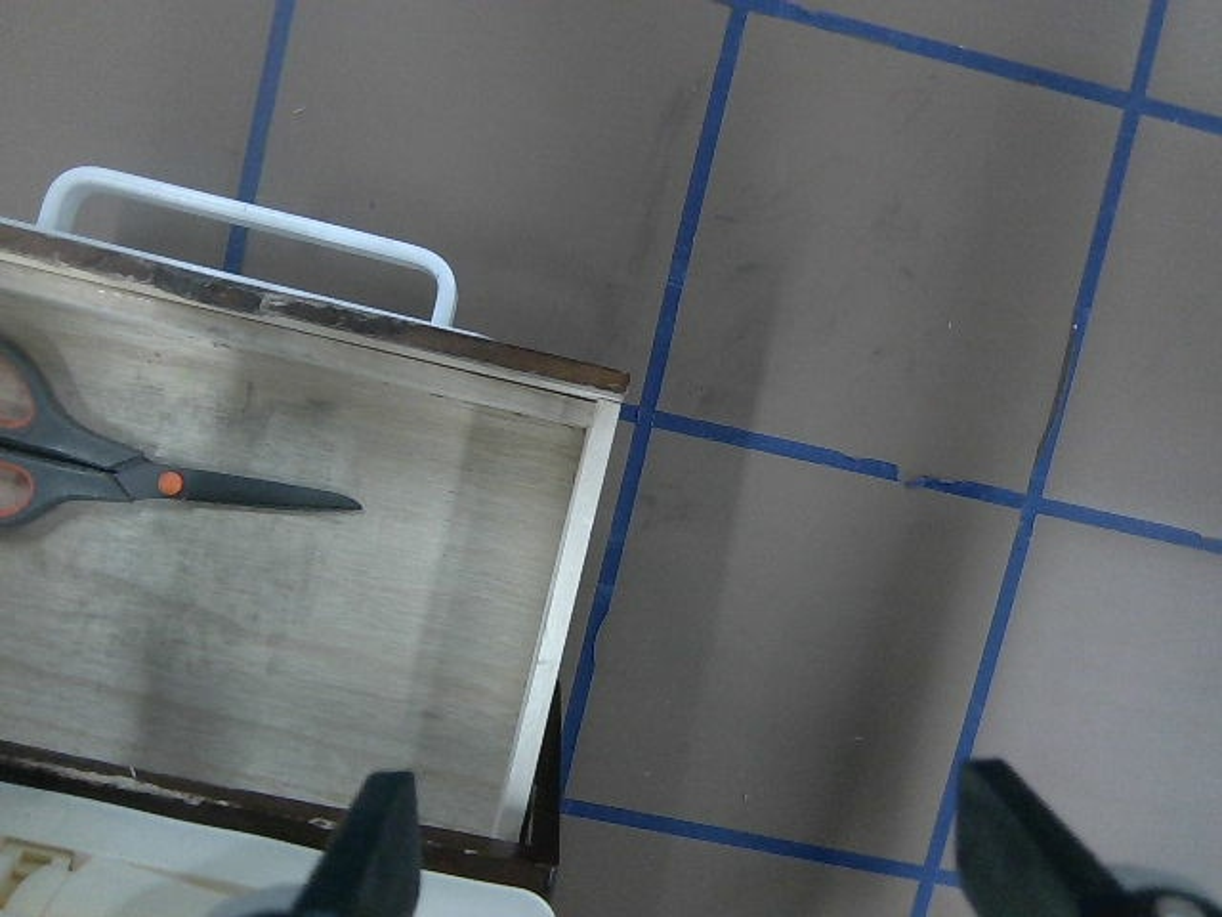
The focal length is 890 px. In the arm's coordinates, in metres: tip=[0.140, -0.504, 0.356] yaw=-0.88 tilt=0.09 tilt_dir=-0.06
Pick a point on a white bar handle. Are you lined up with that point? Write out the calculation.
White bar handle: at (79, 182)
Going straight down, the gripper lands at: (603, 539)
Gap right in the picture ≈ -0.210 m
Gap up in the picture ≈ 0.166 m
Picture right, in the arm's axes = (cos(yaw), sin(yaw)) = (cos(-0.88), sin(-0.88)) = (0.637, -0.771)
Picture up, in the arm's axes = (-sin(yaw), cos(yaw)) = (0.771, 0.637)
Move = gap right × picture right + gap up × picture up = -0.210 × (0.637, -0.771) + 0.166 × (0.771, 0.637) = (-0.006, 0.268) m
Target = tip + move = (0.140, -0.504) + (-0.006, 0.268) = (0.134, -0.236) m
Length of the move = √((-0.006)² + 0.268²) = 0.268 m
Lined up (within 0.02 m)? 0.268 ≥ 0.02, so no
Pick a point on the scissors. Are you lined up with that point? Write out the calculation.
Scissors: at (58, 463)
Going straight down, the gripper lands at: (603, 539)
Gap right in the picture ≈ -0.235 m
Gap up in the picture ≈ 0.054 m
Picture right, in the arm's axes = (cos(yaw), sin(yaw)) = (cos(-0.88), sin(-0.88)) = (0.637, -0.771)
Picture up, in the arm's axes = (-sin(yaw), cos(yaw)) = (0.771, 0.637)
Move = gap right × picture right + gap up × picture up = -0.235 × (0.637, -0.771) + 0.054 × (0.771, 0.637) = (-0.108, 0.216) m
Target = tip + move = (0.140, -0.504) + (-0.108, 0.216) = (0.032, -0.288) m
Length of the move = √((-0.108)² + 0.216²) = 0.241 m
Lined up (within 0.02 m)? 0.241 ≥ 0.02, so no
